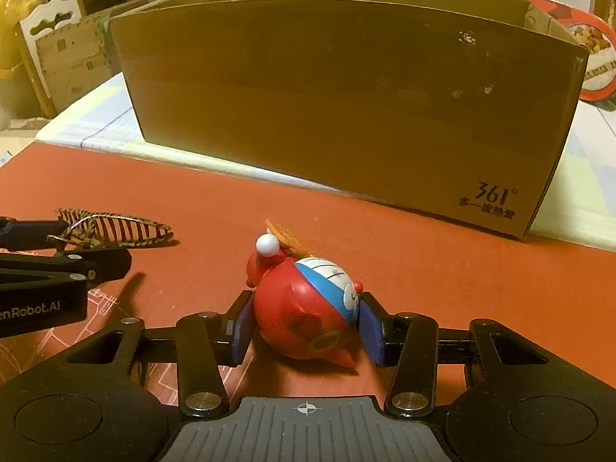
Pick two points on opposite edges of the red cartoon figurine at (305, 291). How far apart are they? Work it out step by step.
Real span ≈ 3.9 cm
Endpoints: (293, 358), (312, 255)
Span in pixels = √((312 - 293)² + (358 - 255)²) = 105 px
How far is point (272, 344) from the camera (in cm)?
12.3
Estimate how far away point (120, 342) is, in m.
0.08
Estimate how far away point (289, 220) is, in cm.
22.3
